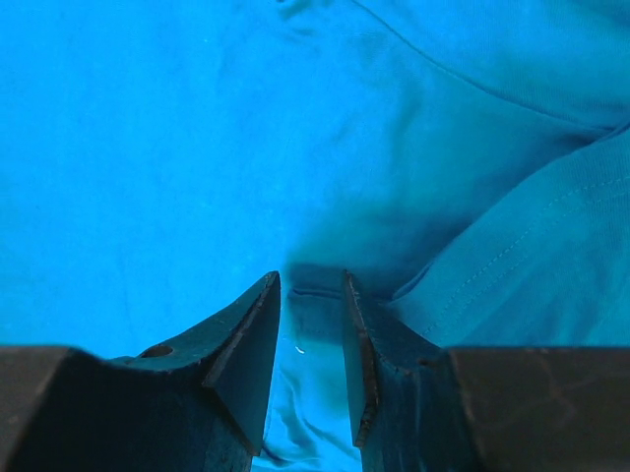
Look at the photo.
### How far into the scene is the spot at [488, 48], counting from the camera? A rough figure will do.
12 cm.

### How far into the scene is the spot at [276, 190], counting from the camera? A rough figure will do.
15 cm.

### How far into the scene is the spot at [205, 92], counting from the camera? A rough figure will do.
14 cm.

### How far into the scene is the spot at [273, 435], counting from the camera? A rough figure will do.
18 cm.

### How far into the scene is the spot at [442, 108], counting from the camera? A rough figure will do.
13 cm.

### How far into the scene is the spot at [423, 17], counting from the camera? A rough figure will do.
12 cm.

